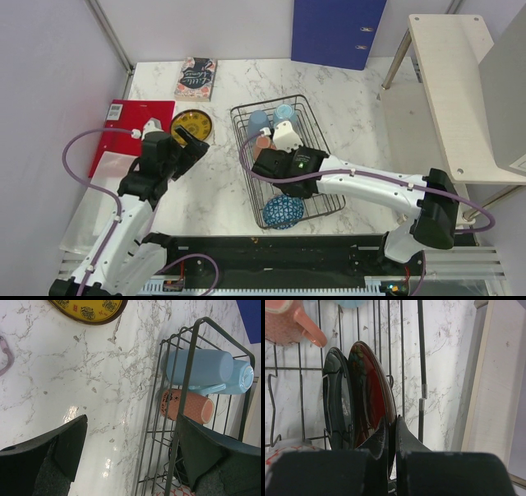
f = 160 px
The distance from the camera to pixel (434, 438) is 400 mm.
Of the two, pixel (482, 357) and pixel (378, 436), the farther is pixel (482, 357).
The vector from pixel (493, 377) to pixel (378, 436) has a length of 406 mm.
